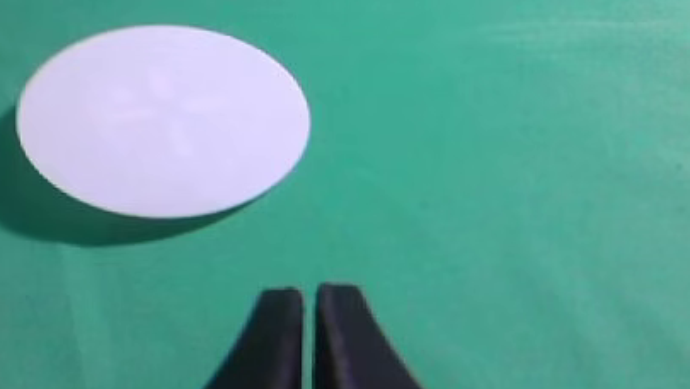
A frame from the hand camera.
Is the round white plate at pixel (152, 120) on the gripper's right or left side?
left
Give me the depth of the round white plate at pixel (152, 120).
13.4 inches
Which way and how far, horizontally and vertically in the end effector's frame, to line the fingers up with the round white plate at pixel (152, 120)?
2.5 inches to the left, 1.8 inches down
